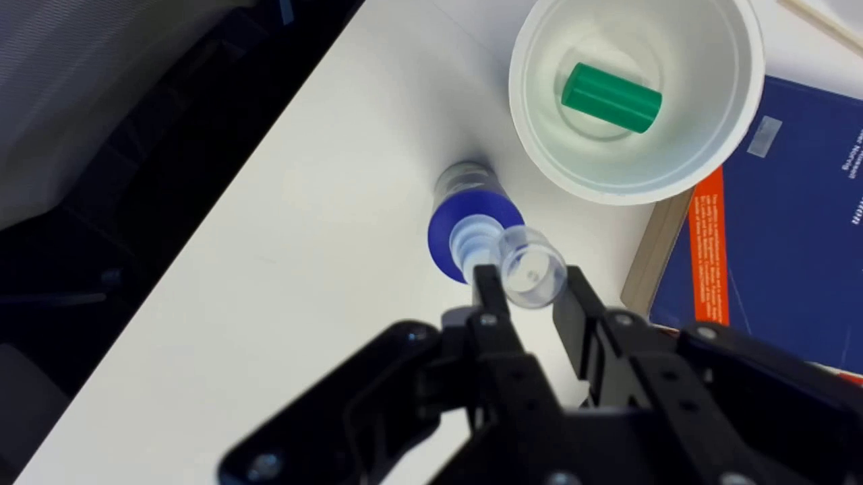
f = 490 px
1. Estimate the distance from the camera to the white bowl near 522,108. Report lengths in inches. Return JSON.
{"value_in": 12.5}
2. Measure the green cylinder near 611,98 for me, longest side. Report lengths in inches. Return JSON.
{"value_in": 2.6}
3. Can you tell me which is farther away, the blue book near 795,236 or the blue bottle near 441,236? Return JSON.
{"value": "blue book"}
